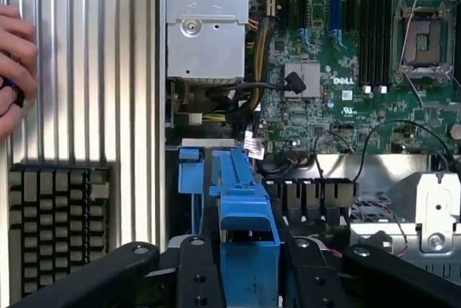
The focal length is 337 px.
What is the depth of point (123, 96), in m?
0.438
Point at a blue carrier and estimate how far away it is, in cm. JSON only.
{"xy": [246, 211], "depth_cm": 12.0}
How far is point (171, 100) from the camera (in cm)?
29.6
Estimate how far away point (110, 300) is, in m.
0.090
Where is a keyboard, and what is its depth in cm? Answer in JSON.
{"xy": [59, 223], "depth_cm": 41.2}
